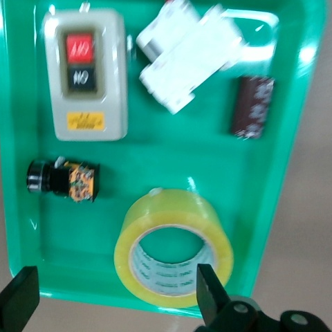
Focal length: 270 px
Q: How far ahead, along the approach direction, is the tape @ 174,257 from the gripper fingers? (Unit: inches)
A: 5.6
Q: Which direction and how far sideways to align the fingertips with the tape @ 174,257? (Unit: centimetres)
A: right 5.4
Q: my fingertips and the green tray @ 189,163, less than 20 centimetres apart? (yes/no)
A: yes
